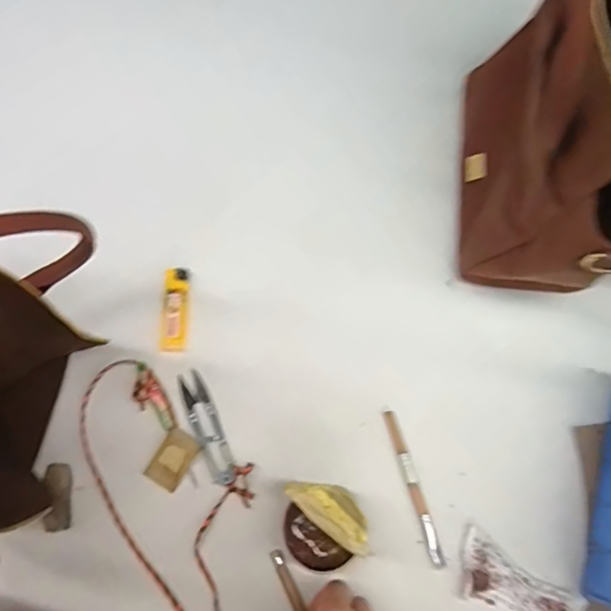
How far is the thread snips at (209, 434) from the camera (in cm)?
46.2
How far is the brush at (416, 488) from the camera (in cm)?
45.1
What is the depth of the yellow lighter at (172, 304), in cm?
49.4
